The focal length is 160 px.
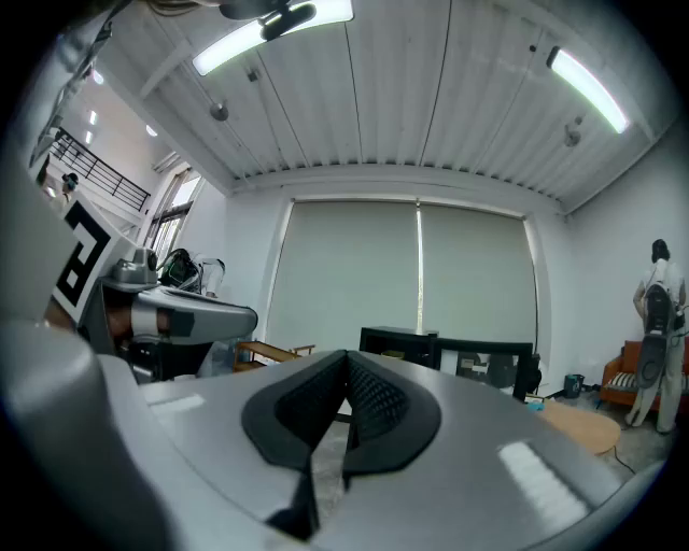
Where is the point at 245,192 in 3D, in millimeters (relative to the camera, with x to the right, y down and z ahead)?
(-1614, -1291, 2242)

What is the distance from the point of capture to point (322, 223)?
82.24 inches

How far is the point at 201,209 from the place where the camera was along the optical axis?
236.6 centimetres

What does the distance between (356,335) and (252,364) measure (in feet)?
3.825

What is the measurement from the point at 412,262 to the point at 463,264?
0.636 metres

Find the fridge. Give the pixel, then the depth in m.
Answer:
(401, 344), 0.844 m

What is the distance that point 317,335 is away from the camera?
175.5 cm

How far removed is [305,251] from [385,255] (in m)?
1.000

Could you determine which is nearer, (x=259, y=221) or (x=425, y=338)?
(x=425, y=338)

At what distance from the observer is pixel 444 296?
5.405ft

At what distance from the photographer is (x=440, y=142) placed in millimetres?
1378

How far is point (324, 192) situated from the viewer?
2015mm

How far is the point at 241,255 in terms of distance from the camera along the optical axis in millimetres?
1932

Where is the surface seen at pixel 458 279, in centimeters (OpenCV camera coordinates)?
(129.5, 8.6, 166.5)

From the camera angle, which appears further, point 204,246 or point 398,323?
point 204,246

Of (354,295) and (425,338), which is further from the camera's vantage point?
(354,295)

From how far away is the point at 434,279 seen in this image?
171.0 cm

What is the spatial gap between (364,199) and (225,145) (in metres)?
2.080
